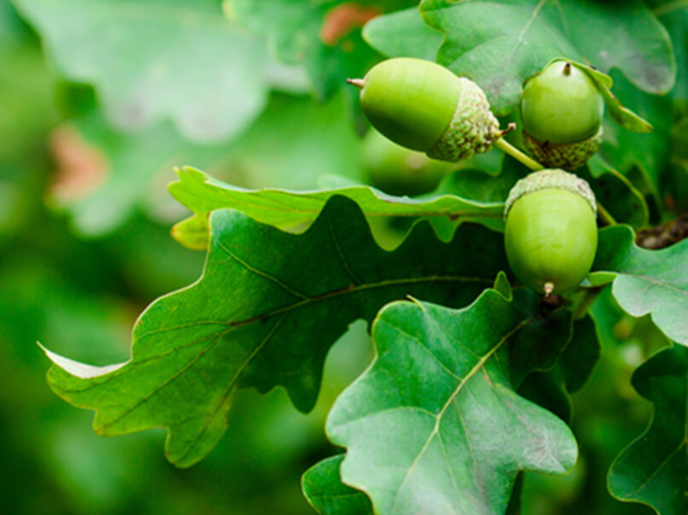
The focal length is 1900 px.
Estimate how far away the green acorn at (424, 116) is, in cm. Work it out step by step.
Edges: (348, 79), (489, 149)
True size: about 2.5 cm
Size in the image = sqrt((489 - 348)^2 + (149 - 79)^2) = 157 px
Depth = focal length * true size / size in the image = 1900 * 2.5 / 157 = 30.3 cm
